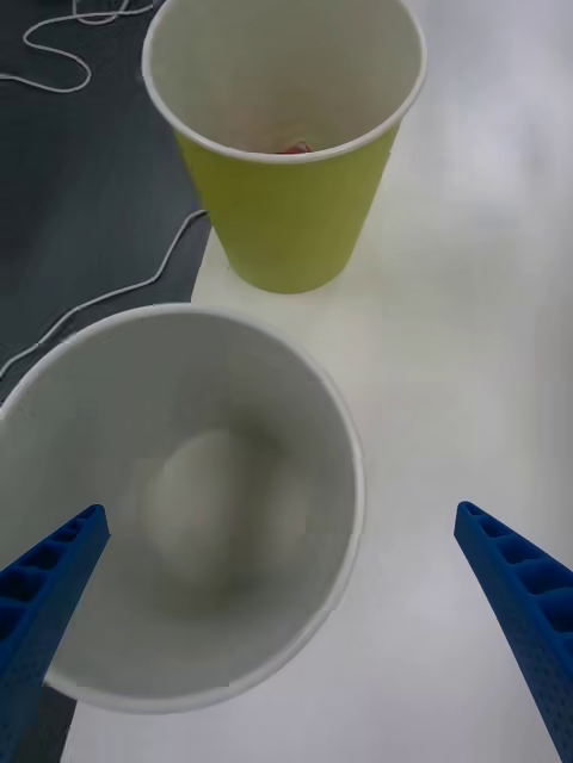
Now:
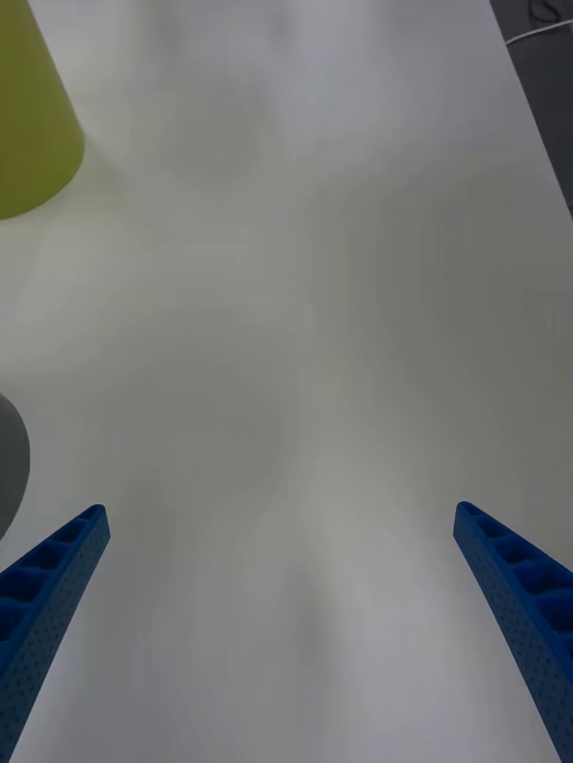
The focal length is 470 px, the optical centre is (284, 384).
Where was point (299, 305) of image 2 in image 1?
[521, 438]
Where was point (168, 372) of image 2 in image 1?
[417, 468]
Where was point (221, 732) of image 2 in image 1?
[436, 740]
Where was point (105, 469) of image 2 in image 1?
[366, 533]
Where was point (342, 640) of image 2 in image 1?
[524, 702]
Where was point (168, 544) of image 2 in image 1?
[409, 602]
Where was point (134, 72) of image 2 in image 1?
[401, 174]
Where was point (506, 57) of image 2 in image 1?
out of view
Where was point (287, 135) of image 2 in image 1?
[527, 276]
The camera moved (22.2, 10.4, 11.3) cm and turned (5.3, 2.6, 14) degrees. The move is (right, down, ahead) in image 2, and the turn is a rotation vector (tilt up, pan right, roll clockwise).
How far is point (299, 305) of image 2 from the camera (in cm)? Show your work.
In image 1: (521, 438)
Lens distortion: small
Corrected for the turn = (521, 438) rotated by (-5.3, -2.6, -14) degrees = (508, 424)
Parallax in x = 508 − 299 = 209 px
Pixels from centre = 508 − 284 = 224 px
Depth = (focal length × move right − pixels from centre × move ahead) ÷ parallax = (470 × 22.2 − 224 × 11.3) ÷ 209 = (10434 − 2531.2) ÷ 209 = 7902.8 ÷ 209 = 37.8 cm
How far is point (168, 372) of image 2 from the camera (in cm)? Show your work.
In image 1: (417, 468)
Lens distortion: small
Corrected for the turn = (417, 468) rotated by (-5.3, -2.6, -14) degrees = (418, 479)
Parallax in x = 418 − 168 = 250 px
Pixels from centre = 418 − 284 = 134 px
Depth = (focal length × move right − pixels from centre × move ahead) ÷ parallax = (470 × 22.2 − 134 × 11.3) ÷ 250 = (10434 − 1514.2) ÷ 250 = 8919.8 ÷ 250 = 35.7 cm
